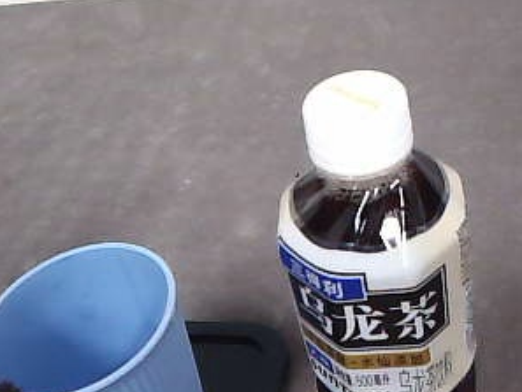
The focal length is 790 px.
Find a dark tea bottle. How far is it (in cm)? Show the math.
Pixel: (391, 322)
Edges: (297, 313), (470, 300)
Span in pixels = sqrt((470 - 297)**2 + (313 - 300)**2) = 173 px
Real span ~ 5.5 cm
Distance from the camera = focal length * real span / span in pixels = 790 * 5.5 / 173 = 25.1 cm
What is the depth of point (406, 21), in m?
0.635
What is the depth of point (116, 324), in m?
0.365
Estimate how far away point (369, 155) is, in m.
0.217
